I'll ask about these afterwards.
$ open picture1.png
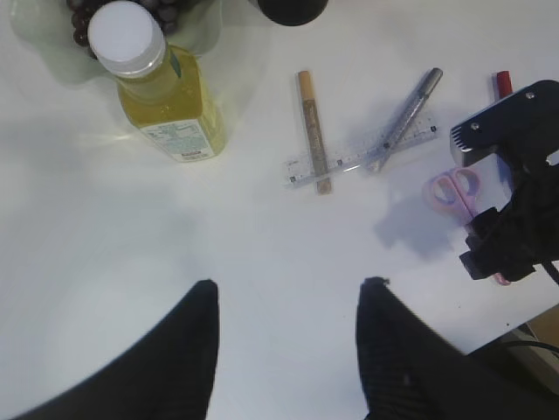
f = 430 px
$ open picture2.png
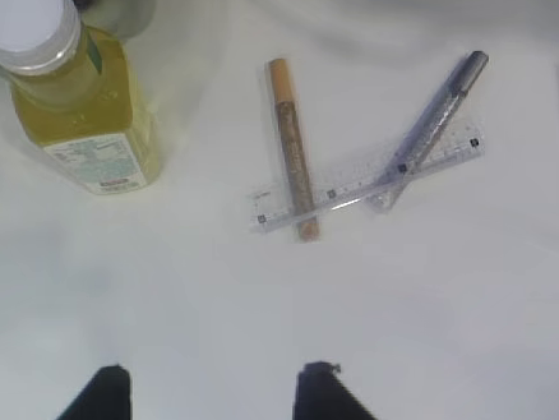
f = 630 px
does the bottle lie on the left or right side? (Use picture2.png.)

Left.

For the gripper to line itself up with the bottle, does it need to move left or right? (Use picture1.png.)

Left.

